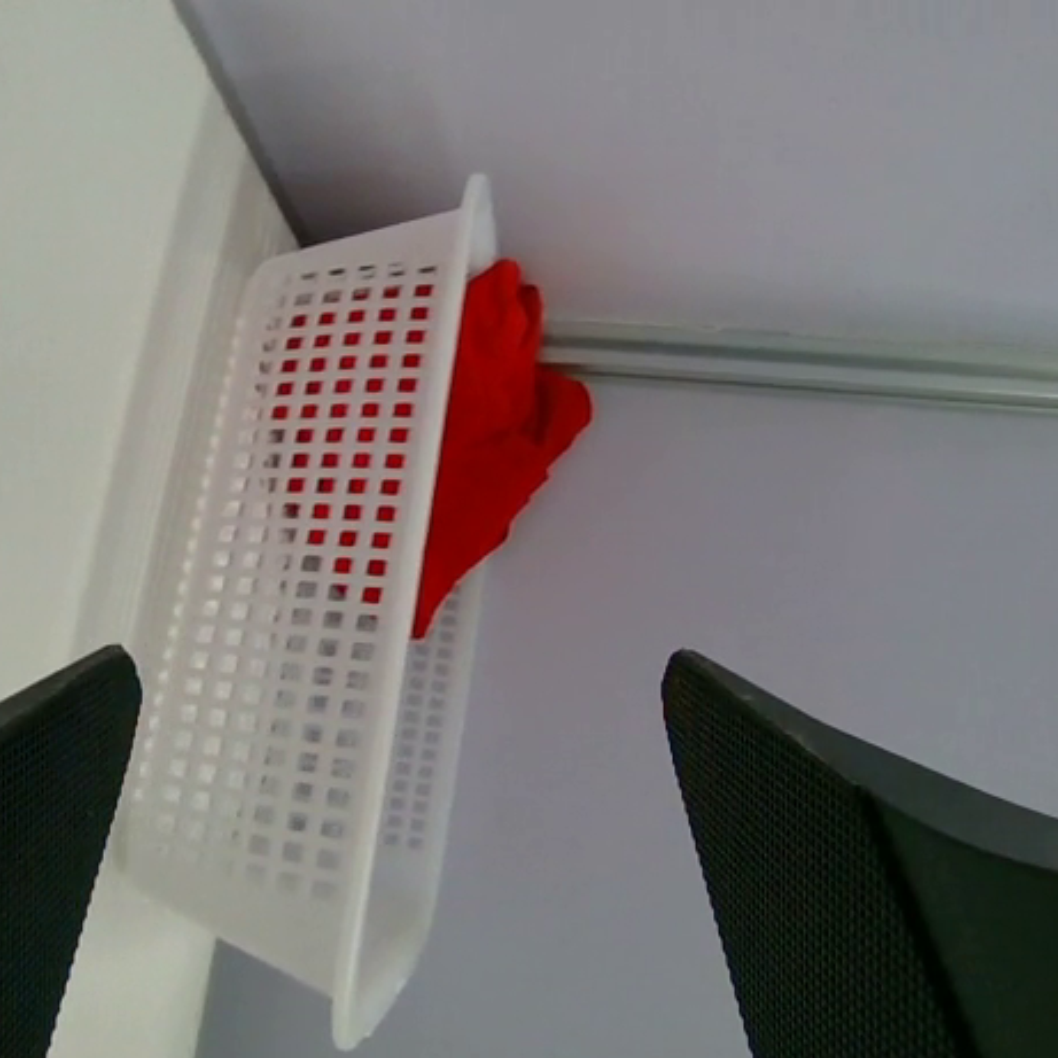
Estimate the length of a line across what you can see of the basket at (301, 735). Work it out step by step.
Physical size ≈ 28.3 cm
Edge pixels: (266, 960), (370, 235)
Apparent size = √((370 − 266)² + (960 − 235)²) = 732 px
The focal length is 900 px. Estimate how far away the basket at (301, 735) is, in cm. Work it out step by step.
Distance from the camera = focal length × physical size / apparent size = 900 × 28.3 / 732 = 34.8 cm
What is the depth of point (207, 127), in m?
0.355
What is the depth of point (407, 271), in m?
0.359
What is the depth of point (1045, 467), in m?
0.536
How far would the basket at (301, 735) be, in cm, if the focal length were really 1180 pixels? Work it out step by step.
Distance from the camera = focal length × physical size / apparent size = 1180 × 28.3 / 732 = 45.6 cm
